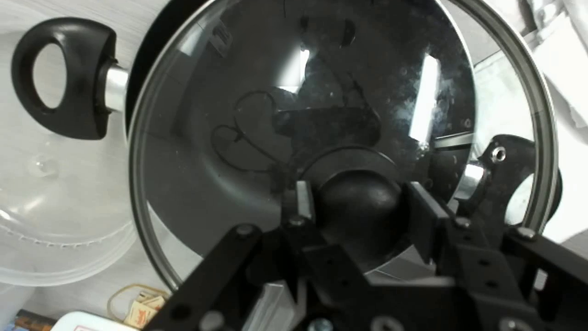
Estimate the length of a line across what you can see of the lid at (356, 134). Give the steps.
Actual size ≈ 23.7 cm
Edge pixels: (131, 130), (554, 138)
Apparent size = √((554 - 131)² + (138 - 130)²) = 423 px
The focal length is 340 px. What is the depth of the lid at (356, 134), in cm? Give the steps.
Depth = focal length · actual size / apparent size = 340 · 23.7 / 423 = 19.0 cm
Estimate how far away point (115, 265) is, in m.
0.39
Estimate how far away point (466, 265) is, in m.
0.10
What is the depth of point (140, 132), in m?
0.19
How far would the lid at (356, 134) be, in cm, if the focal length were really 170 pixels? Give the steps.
Depth = focal length · actual size / apparent size = 170 · 23.7 / 423 = 9.5 cm
